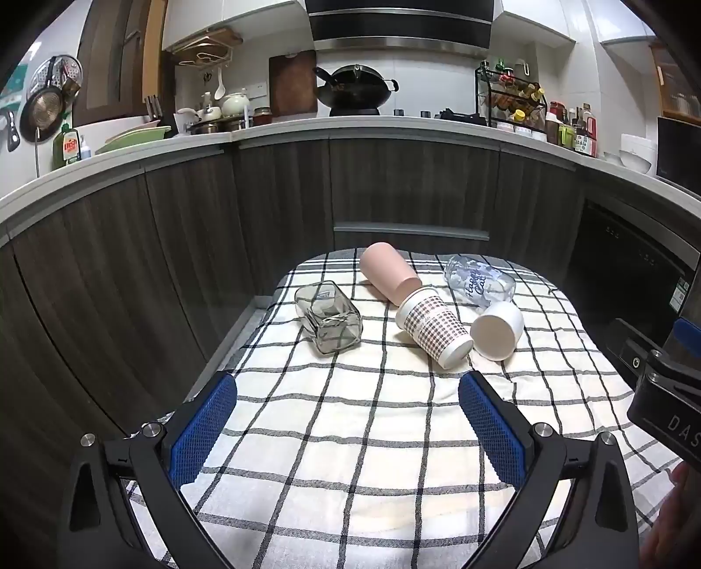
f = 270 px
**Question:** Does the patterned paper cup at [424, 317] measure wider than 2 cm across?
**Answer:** yes

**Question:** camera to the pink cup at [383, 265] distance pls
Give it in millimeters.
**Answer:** Close to 436 mm.

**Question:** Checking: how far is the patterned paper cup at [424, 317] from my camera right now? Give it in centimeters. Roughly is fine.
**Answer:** Around 32 cm.

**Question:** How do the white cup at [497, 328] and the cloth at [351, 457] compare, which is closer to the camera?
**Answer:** The cloth.

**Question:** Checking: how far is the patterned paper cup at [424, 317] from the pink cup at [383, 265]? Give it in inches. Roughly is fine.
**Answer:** Roughly 6 in in a straight line.

